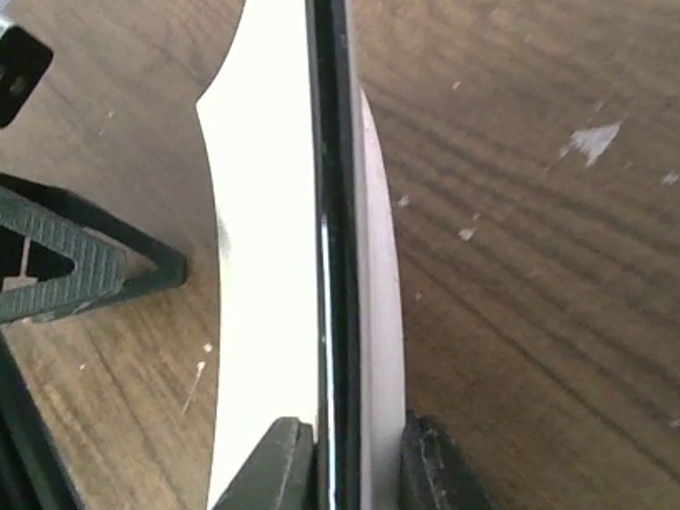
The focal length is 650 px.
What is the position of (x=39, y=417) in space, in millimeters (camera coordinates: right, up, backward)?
(-155, -83, -339)

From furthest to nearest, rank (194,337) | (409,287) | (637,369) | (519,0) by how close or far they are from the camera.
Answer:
(194,337)
(519,0)
(409,287)
(637,369)

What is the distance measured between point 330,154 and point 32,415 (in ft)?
1.071

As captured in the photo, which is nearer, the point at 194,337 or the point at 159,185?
the point at 194,337

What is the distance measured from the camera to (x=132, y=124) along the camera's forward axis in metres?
0.388

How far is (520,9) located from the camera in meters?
0.277

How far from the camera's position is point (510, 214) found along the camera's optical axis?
9.69 inches

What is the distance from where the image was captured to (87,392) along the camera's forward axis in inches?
12.79

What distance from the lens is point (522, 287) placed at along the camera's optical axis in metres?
0.234

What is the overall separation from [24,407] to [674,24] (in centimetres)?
35.6

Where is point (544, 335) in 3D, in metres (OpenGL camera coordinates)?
(0.070, -0.028, -0.224)

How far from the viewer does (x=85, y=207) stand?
316 mm

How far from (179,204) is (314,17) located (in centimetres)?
28.0

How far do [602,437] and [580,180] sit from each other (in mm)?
91

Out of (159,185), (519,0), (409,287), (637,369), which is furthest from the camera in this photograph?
(159,185)

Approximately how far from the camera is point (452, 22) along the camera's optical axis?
0.294m

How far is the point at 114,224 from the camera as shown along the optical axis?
1.024 feet

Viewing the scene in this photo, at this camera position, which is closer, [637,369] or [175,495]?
[637,369]

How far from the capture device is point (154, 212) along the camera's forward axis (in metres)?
0.348

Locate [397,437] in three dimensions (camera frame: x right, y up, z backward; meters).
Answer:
(0.007, -0.023, -0.082)

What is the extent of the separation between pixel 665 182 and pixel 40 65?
0.253 m

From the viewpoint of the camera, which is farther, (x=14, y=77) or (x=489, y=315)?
(x=14, y=77)
